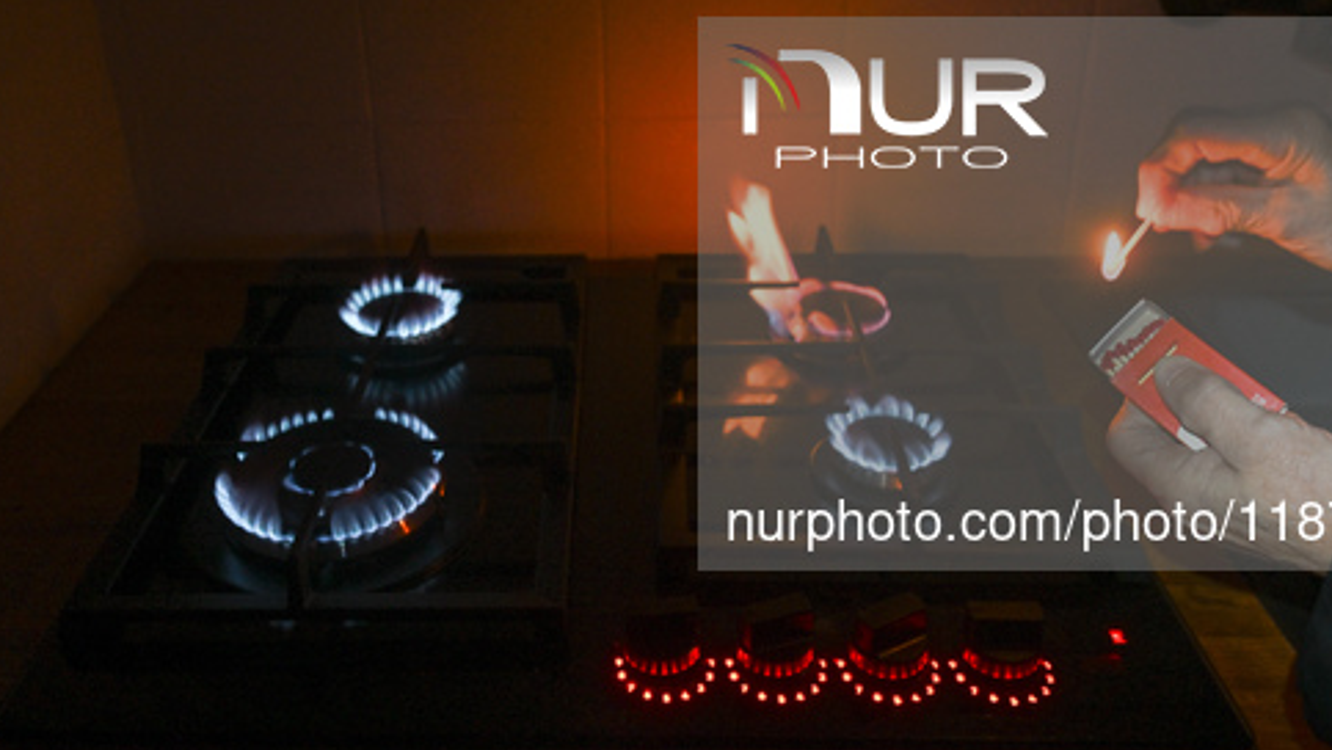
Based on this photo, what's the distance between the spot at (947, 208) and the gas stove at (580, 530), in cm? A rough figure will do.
That's roughly 45 cm.
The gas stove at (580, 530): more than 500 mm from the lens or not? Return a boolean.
true
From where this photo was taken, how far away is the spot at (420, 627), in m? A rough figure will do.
The spot at (420, 627) sits about 0.69 m away.
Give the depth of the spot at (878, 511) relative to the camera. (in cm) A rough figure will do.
76 cm or so.
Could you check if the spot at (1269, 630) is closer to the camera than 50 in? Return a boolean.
true
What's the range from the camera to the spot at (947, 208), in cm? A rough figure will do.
About 109 cm.
